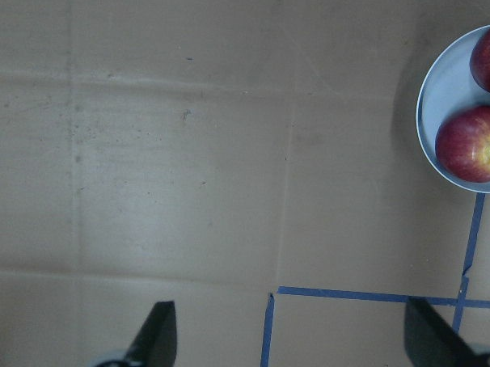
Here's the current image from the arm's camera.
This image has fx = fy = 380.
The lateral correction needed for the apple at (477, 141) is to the right.
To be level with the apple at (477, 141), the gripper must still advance 8 in.
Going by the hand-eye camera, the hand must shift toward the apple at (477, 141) up.
